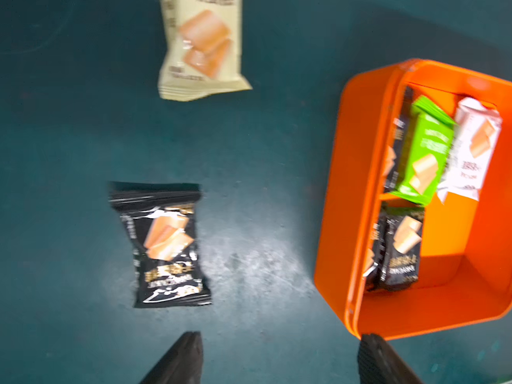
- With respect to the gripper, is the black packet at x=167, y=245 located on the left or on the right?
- Left
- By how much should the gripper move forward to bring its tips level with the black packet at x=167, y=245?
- 8cm
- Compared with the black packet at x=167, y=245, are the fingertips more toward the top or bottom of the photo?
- Bottom
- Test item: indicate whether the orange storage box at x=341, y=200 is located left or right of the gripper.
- Right
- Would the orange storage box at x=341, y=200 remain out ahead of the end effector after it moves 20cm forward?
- No
